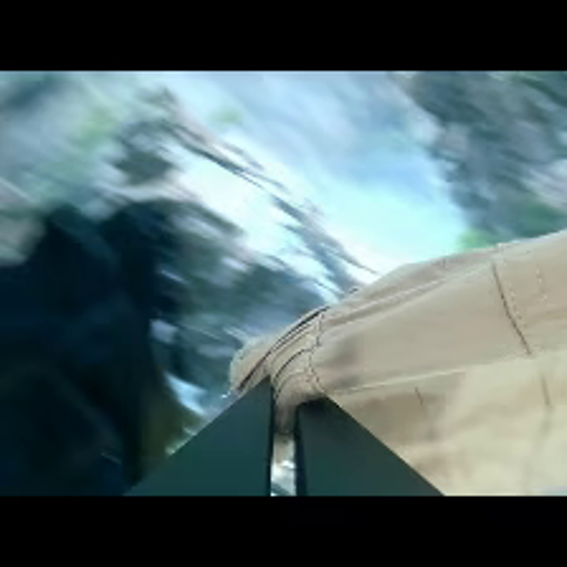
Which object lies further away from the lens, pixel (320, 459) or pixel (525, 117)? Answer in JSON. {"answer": "pixel (525, 117)"}
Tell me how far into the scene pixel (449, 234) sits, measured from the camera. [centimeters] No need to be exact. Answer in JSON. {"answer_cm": 57}
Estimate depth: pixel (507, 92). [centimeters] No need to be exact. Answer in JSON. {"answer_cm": 61}
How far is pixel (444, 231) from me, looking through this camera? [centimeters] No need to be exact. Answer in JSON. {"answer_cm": 57}
